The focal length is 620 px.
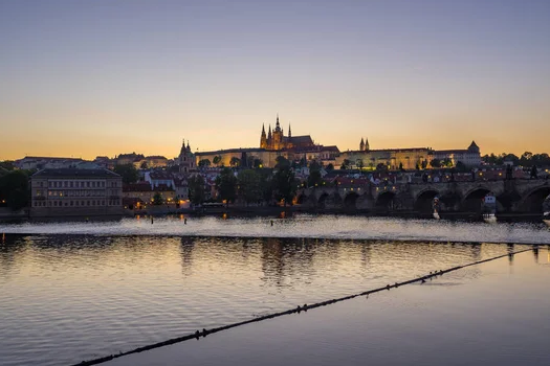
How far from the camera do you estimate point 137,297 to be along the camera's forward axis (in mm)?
31695

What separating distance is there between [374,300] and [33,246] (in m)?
40.6

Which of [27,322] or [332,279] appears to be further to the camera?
[332,279]

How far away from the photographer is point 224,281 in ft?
120

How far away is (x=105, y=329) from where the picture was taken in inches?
977

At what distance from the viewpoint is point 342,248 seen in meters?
55.5

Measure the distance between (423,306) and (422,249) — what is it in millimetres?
25988

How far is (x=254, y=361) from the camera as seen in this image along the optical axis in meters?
20.9

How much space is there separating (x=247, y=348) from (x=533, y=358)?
9.87m

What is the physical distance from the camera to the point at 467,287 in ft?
112

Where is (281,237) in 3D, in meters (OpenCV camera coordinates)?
(0.70, 6.12, 69.29)

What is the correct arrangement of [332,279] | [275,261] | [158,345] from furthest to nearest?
[275,261] > [332,279] > [158,345]

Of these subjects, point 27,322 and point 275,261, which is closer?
point 27,322

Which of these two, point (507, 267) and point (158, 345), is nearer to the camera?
point (158, 345)

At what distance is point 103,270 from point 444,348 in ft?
87.4

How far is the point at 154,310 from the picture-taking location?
93.2 ft

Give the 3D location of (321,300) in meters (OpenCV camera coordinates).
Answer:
(2.25, 5.76, 30.42)

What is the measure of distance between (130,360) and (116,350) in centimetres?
128

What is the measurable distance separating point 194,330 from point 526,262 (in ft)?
95.0

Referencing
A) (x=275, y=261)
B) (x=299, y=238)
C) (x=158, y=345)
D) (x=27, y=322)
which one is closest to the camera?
(x=158, y=345)

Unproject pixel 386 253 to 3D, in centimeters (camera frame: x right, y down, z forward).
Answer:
(911, 581, 5118)

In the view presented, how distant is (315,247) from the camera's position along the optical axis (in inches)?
2257

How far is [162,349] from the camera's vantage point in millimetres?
21838
